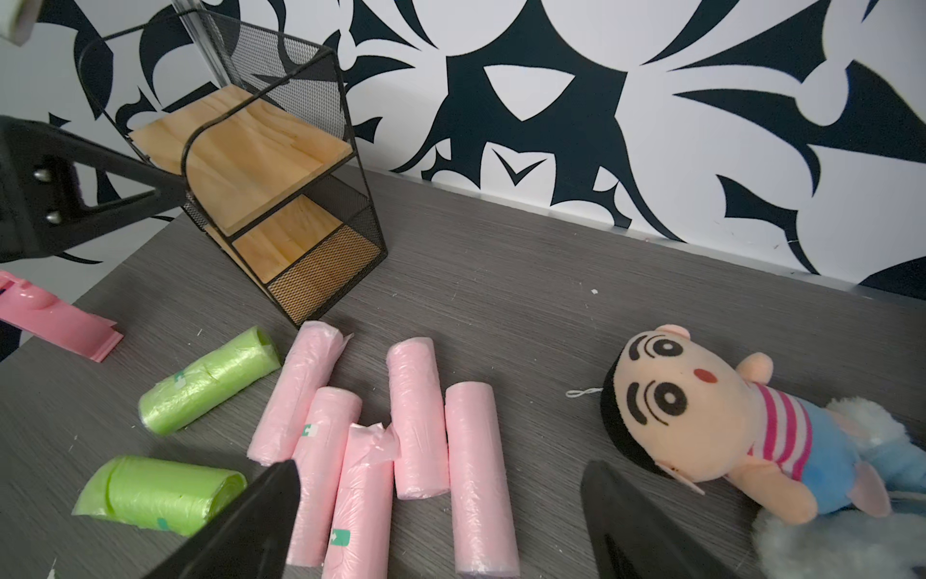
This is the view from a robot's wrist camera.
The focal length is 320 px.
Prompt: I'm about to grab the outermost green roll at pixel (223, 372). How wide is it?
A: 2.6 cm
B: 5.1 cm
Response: B

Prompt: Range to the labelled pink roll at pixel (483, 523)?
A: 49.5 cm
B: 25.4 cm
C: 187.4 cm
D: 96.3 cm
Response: B

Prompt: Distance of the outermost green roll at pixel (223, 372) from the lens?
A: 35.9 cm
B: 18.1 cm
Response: A

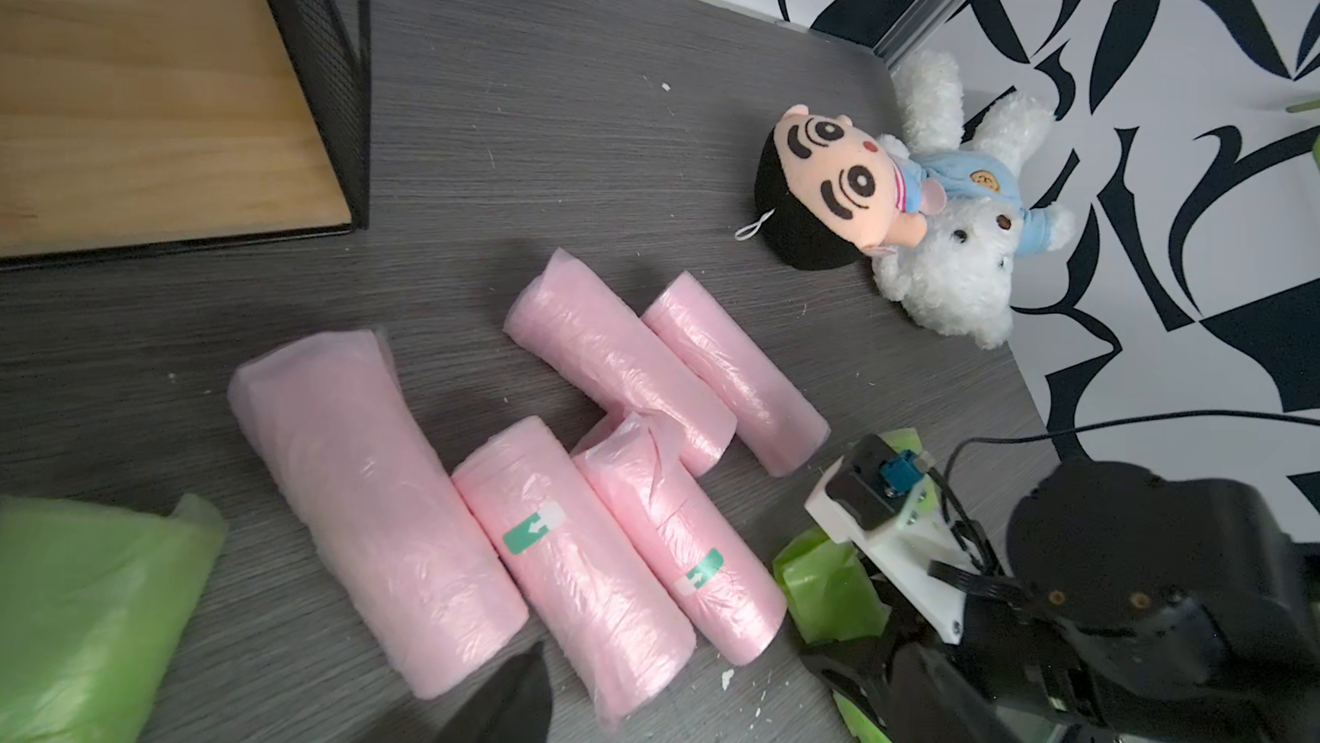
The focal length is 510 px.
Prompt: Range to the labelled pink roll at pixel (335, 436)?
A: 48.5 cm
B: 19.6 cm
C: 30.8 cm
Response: B

